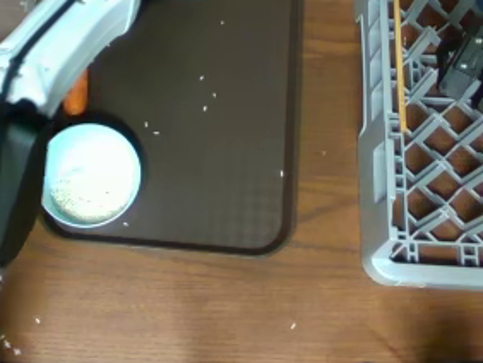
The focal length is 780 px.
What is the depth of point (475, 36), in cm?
58.2
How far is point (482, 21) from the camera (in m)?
0.579
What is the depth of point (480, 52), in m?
0.584
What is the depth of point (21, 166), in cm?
49.0
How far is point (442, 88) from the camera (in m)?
0.597
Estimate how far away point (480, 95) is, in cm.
57.1
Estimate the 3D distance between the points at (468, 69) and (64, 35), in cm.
30.2
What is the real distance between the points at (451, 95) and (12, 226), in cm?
34.2
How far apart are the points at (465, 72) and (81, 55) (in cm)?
28.8
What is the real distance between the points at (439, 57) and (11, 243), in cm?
37.9
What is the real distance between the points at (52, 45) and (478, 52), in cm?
31.6
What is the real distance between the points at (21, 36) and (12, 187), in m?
0.116
